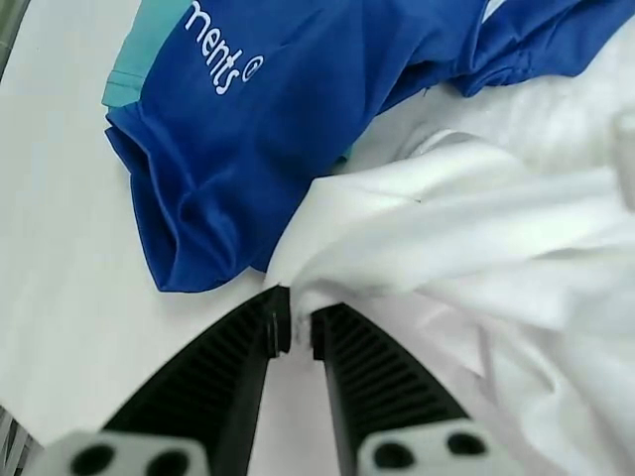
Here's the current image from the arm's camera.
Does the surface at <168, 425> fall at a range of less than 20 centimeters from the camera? Yes
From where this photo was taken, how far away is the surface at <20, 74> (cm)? 36.1 centimeters
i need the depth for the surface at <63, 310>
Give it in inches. 10.8 inches
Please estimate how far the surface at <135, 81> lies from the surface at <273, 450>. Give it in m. 0.201 meters
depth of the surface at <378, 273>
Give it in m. 0.137 meters
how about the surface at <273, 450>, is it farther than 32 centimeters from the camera No
